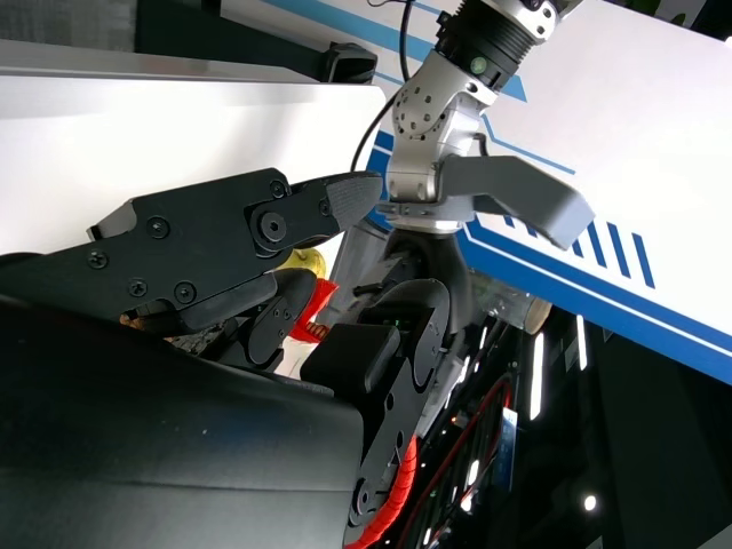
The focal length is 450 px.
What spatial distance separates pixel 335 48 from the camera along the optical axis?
991mm

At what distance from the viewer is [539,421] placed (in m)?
3.754

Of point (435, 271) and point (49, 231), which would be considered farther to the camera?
point (435, 271)

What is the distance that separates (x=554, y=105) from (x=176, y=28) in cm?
86.6

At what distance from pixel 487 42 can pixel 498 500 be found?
383.1cm

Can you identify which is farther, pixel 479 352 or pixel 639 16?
pixel 479 352

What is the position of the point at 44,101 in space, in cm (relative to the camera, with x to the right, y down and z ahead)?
(-13.7, -7.4, 18.8)

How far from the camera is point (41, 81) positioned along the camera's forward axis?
7.17 inches

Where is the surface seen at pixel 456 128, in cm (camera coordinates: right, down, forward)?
(7.2, -12.3, 37.1)

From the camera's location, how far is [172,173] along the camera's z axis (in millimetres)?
292

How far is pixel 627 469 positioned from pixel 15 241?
3205 mm

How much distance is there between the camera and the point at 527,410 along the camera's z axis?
3.772 m

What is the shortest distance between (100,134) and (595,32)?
894 millimetres

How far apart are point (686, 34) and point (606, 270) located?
458 millimetres

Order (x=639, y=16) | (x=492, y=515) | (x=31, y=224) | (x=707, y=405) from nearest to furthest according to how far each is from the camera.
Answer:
(x=31, y=224), (x=639, y=16), (x=707, y=405), (x=492, y=515)

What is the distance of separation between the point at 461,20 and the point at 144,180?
0.265 metres

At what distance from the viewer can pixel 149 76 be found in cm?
22.9

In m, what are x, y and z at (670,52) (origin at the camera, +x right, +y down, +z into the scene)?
(0.537, -0.403, 0.794)

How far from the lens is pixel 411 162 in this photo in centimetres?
38.6

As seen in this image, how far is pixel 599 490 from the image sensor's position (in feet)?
9.073

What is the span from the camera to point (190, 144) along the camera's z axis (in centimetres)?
29.1

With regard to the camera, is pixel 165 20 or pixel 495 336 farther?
pixel 495 336

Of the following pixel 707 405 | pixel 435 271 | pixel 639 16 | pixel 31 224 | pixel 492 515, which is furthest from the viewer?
pixel 492 515
